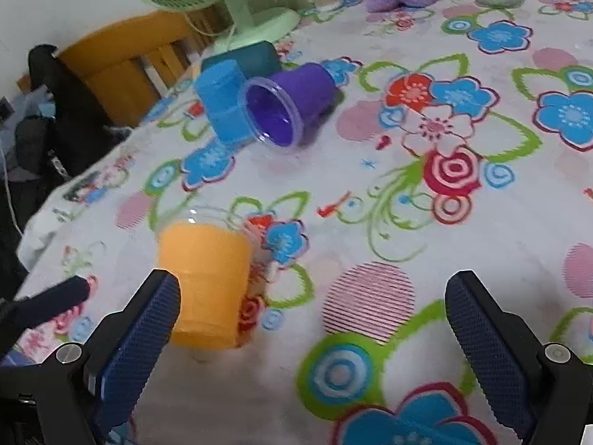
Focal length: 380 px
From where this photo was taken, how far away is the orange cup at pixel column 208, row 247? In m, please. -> 0.230 m
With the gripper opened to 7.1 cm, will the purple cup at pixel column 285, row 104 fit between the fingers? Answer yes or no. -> no
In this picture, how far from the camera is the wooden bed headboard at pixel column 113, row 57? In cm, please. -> 89.1 cm
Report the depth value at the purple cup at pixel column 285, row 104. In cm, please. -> 32.5 cm
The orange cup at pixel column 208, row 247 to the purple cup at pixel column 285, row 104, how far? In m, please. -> 0.150 m
